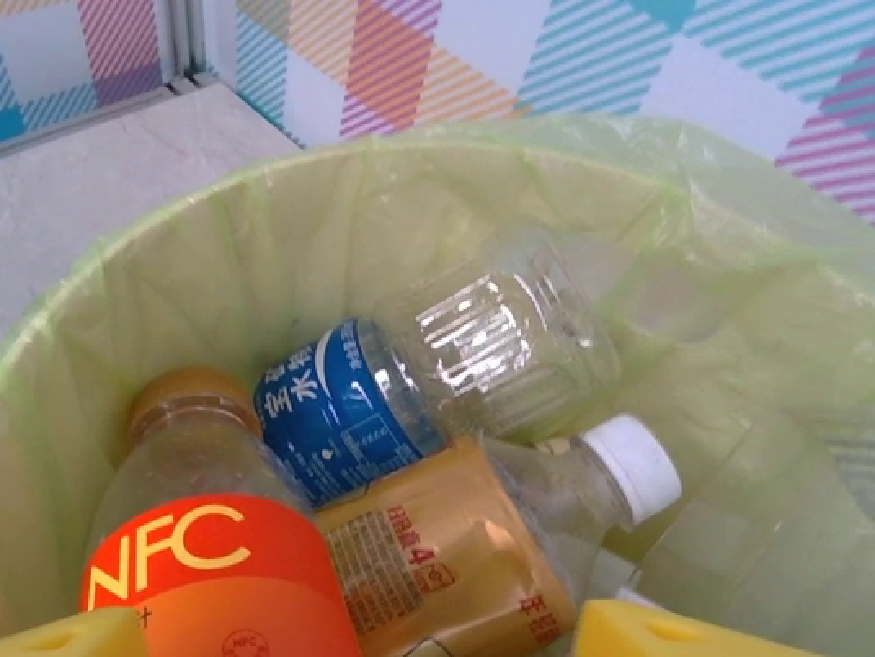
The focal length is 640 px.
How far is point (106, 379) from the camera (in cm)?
17.0
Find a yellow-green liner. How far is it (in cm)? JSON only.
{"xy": [79, 378], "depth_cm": 15.7}
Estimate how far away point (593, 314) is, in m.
0.230
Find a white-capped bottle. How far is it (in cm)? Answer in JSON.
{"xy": [634, 466], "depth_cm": 17.7}
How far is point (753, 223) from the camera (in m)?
0.194
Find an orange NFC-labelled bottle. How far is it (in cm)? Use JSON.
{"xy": [227, 638], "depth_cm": 10.9}
